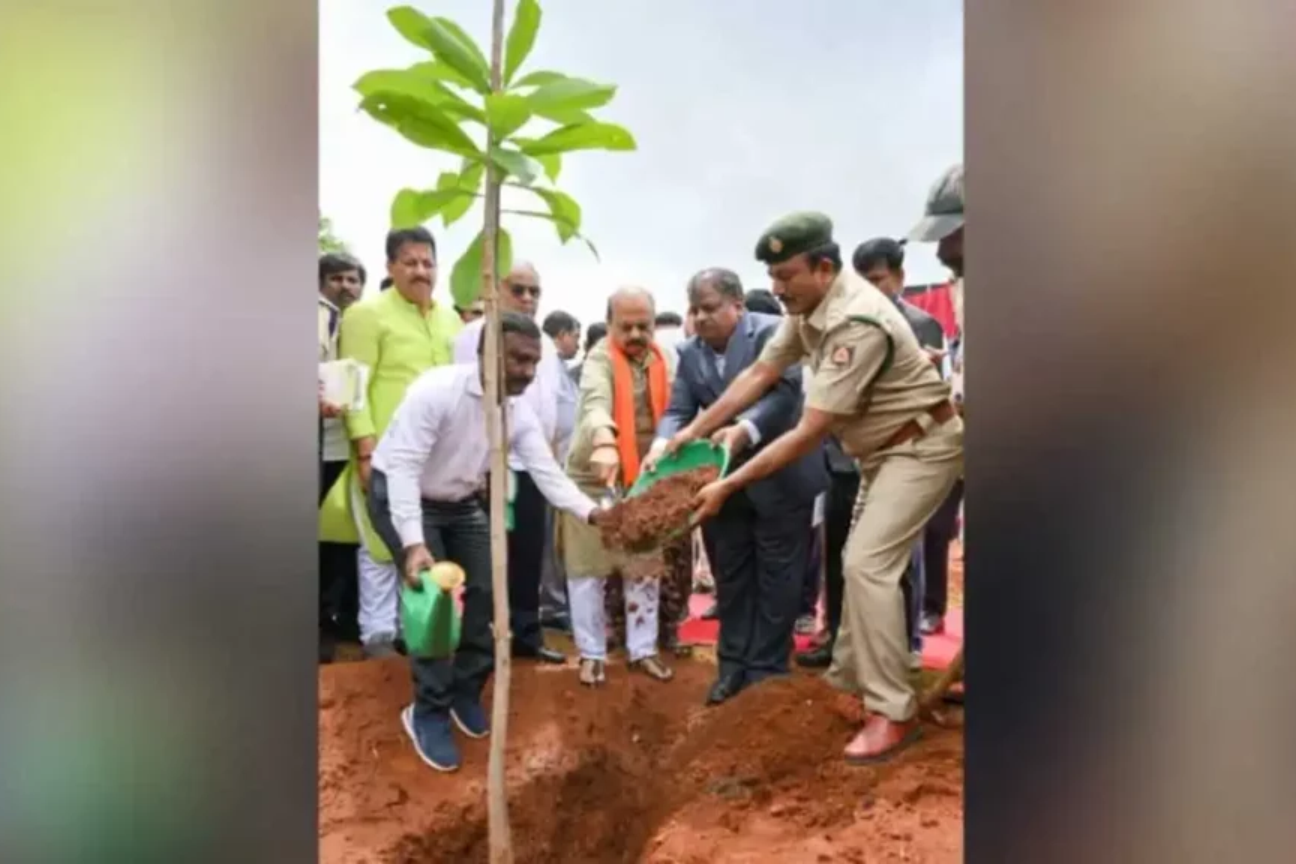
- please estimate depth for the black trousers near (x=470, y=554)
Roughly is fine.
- roughly 3.6 m
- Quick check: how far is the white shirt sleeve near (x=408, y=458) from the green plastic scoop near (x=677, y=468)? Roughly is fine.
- roughly 0.9 m
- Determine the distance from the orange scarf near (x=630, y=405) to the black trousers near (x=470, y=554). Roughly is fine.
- roughly 0.8 m
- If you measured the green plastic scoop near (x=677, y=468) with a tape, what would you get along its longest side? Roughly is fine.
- roughly 0.5 m
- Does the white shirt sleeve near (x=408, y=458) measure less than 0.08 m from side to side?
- nope
